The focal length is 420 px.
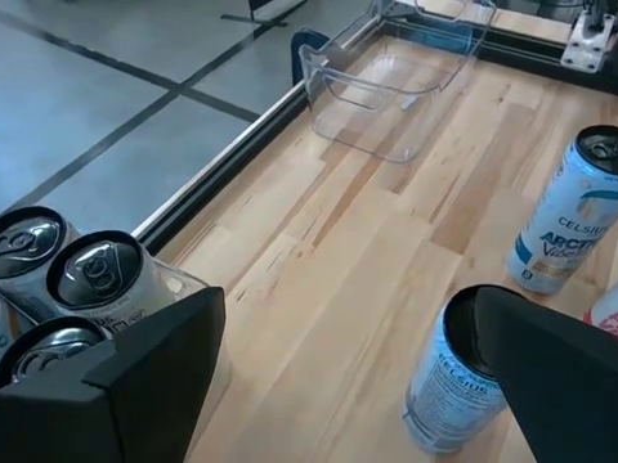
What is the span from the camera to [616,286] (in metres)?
0.300

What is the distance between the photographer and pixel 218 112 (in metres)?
2.034

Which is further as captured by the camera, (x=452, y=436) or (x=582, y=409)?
(x=452, y=436)

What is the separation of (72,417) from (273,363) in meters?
0.326

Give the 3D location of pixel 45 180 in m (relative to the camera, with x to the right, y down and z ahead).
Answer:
(-1.120, -0.216, 1.789)

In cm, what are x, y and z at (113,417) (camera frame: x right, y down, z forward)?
(-2.8, 2.7, 6.0)

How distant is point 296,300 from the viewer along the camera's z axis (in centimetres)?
40.1

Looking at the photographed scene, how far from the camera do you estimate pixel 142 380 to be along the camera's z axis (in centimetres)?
6.7

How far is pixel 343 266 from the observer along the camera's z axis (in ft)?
1.384

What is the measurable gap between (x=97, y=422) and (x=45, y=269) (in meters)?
0.228

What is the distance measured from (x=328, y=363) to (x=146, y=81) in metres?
2.264

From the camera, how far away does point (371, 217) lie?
18.12 inches

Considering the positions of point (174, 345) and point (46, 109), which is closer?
point (174, 345)

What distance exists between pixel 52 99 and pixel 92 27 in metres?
0.771

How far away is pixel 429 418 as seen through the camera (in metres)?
0.268

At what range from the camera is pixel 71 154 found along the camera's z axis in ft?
6.186

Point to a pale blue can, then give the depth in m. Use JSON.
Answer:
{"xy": [580, 205], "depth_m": 0.301}

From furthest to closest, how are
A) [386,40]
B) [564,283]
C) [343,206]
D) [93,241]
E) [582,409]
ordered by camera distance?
[386,40]
[343,206]
[564,283]
[93,241]
[582,409]
